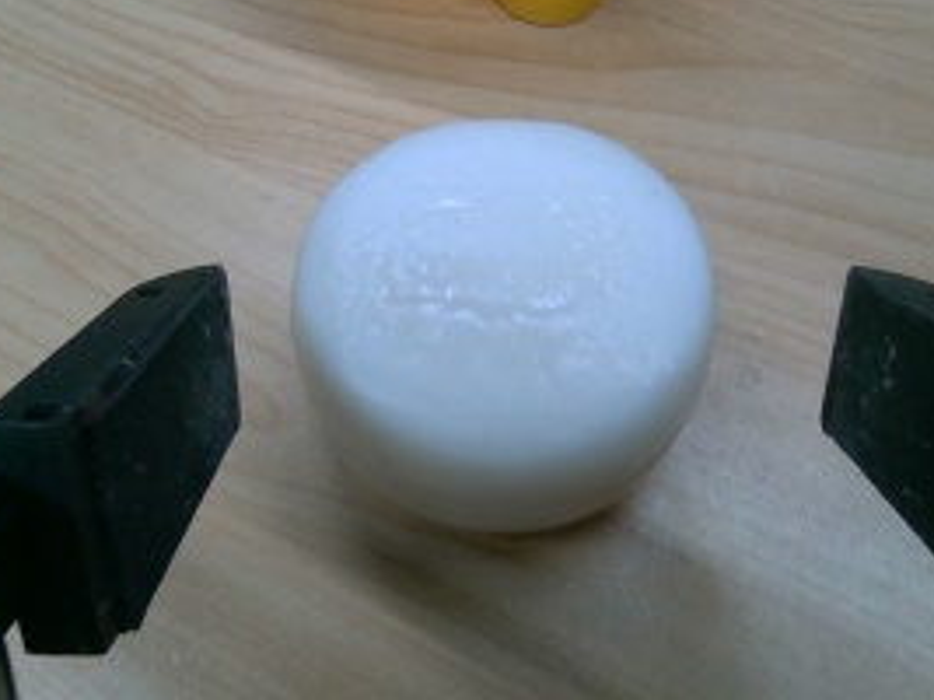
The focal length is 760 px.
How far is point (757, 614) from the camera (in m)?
0.118
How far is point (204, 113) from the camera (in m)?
0.180
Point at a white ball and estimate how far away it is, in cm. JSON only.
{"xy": [508, 320], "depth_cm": 10.6}
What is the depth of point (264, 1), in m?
0.203
